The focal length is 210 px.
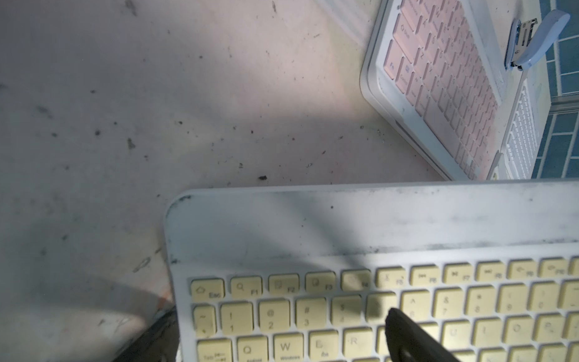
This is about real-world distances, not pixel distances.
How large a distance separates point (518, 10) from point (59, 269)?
51.2cm

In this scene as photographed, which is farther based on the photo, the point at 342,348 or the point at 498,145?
the point at 498,145

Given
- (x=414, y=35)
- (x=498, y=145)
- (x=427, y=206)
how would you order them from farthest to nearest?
(x=498, y=145) → (x=414, y=35) → (x=427, y=206)

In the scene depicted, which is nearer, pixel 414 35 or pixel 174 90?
pixel 174 90

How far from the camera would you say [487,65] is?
0.255 m

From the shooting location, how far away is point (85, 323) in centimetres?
7.1

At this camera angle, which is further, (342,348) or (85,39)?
(342,348)

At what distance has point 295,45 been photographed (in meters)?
0.110

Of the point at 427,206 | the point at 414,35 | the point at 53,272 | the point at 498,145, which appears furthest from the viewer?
the point at 498,145

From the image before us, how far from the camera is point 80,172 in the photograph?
6.8cm

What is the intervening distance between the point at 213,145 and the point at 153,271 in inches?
2.16

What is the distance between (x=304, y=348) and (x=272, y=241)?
53 mm

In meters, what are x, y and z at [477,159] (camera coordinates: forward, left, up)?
(0.285, -0.246, 0.025)

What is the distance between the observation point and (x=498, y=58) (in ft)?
0.909

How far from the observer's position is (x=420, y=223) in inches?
3.74

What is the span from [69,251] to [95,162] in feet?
0.098

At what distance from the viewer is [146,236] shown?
81mm

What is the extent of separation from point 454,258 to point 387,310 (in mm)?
39

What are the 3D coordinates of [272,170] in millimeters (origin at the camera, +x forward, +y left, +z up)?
(110, 9, 5)

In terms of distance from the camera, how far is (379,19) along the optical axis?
0.142 metres

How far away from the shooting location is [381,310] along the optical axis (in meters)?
0.098

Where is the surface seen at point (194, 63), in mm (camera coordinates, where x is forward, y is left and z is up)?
(85, 38, 43)

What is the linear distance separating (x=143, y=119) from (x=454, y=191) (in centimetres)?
13.1
